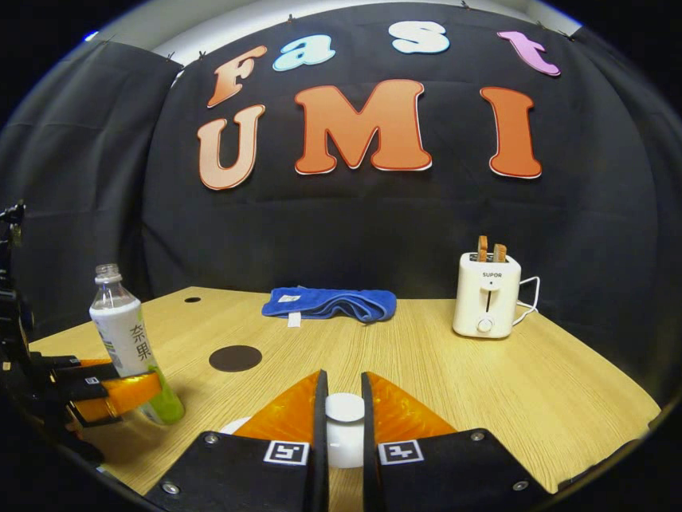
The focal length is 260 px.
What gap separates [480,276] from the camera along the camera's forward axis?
40.8 centimetres

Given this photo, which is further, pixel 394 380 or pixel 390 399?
pixel 394 380

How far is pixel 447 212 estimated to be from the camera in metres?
0.590

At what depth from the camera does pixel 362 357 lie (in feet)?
1.331

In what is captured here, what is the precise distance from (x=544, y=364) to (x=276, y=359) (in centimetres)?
46.2

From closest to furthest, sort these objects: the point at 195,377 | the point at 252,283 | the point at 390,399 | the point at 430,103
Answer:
the point at 390,399, the point at 195,377, the point at 430,103, the point at 252,283

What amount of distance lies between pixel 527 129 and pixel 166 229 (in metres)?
1.284

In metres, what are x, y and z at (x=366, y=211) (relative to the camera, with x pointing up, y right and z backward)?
(0.132, 0.068, -0.654)

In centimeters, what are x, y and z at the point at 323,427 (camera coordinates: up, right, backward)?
(-8.3, -0.8, -8.5)

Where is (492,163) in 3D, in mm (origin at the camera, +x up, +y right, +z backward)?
(266, 377, -512)

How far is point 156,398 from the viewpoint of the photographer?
0.177 m

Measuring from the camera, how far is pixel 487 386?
26.7 cm

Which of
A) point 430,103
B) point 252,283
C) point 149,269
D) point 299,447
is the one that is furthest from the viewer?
point 149,269

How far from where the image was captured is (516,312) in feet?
1.655

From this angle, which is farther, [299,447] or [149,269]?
[149,269]

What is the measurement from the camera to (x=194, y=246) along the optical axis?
0.820 metres

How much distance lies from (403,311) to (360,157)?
46.9 centimetres

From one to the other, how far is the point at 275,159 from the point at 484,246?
0.617 meters

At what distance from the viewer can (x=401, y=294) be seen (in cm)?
68.5

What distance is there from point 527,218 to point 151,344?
0.946 metres

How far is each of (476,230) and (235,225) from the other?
27.98 inches

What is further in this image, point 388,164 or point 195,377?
point 388,164

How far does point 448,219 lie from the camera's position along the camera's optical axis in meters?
0.594
